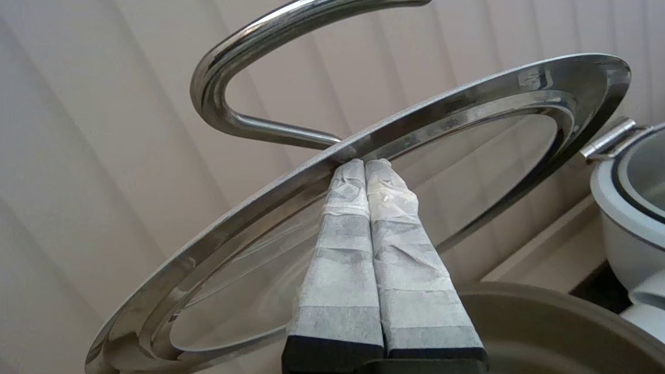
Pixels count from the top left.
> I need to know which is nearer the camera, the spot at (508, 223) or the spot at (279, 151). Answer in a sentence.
The spot at (508, 223) and the spot at (279, 151) differ in depth, and the closer of them is the spot at (279, 151).
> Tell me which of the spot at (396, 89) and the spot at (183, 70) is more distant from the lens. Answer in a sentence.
Seen from the camera, of the spot at (396, 89) and the spot at (183, 70) the further one is the spot at (396, 89).
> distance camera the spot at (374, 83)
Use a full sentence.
The distance from the camera to the spot at (374, 83) comes out to 38.4 cm.
